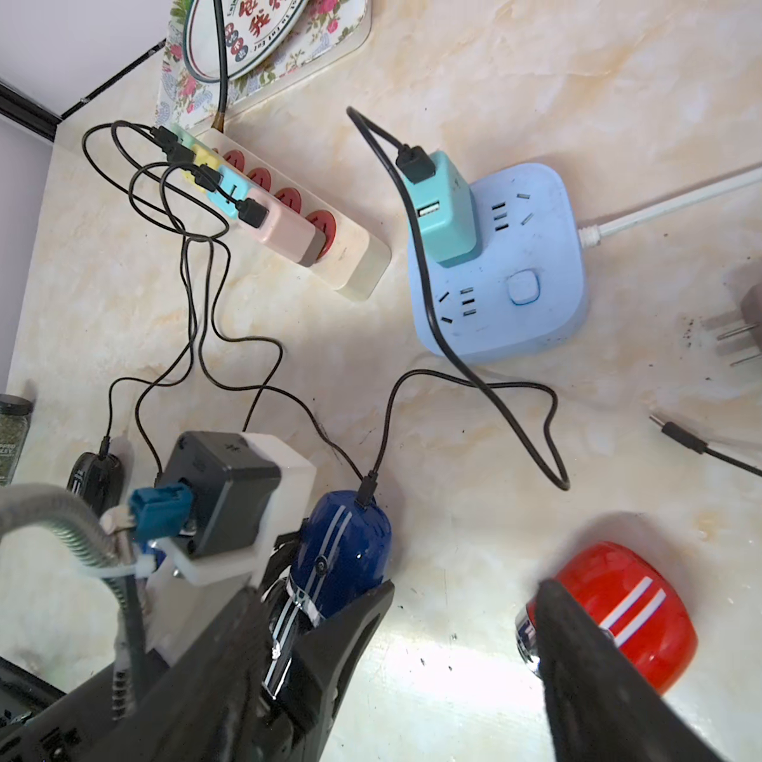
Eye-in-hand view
To push the teal adapter away from the red shaver, should I put my hand on the left or right side of the teal adapter, as seen from the camera?
Answer: Right
If you traced a finger across the picture starting from its right side, would it hit the teal adapter after the red shaver?
Answer: Yes
From the camera's view, is it false that the light blue power block near column 517, row 289 is to the left of the gripper?
Answer: Yes
Could the gripper sweep through the whole left half of the photo and hit the light blue power block near column 517, row 289?
Answer: No
In a y-up frame laid over the photo, is the y component of the offset vector from the red shaver toward the teal adapter negative or positive?
Answer: Positive
